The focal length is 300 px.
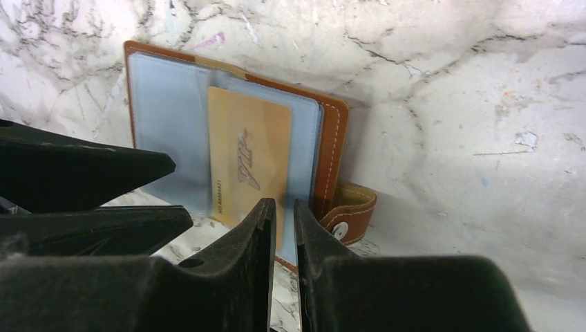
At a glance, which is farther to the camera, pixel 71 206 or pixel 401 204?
pixel 71 206

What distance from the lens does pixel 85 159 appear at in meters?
0.15

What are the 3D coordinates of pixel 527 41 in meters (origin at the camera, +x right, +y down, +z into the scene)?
(0.079, -0.043, 0.101)

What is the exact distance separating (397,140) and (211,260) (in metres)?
0.10

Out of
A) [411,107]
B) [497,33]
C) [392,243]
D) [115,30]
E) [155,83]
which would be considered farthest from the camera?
[115,30]

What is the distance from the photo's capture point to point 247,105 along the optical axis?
149 mm

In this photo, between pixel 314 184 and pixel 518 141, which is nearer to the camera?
pixel 518 141

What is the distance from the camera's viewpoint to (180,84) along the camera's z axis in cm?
16.9

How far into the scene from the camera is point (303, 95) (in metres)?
0.14

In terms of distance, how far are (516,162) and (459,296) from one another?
10.8 cm

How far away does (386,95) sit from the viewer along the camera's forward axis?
129 mm

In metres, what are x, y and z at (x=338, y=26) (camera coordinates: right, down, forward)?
(0.019, -0.061, 0.130)

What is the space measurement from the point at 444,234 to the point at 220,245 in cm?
10.2

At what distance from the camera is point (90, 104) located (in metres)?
0.24

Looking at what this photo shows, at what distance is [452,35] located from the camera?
111 millimetres

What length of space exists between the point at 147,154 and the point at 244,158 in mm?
59

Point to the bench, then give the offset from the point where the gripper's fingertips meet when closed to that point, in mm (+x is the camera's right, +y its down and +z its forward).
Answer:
(449, 104), offset (67, -44, -31)

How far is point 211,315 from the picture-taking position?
5.3 centimetres
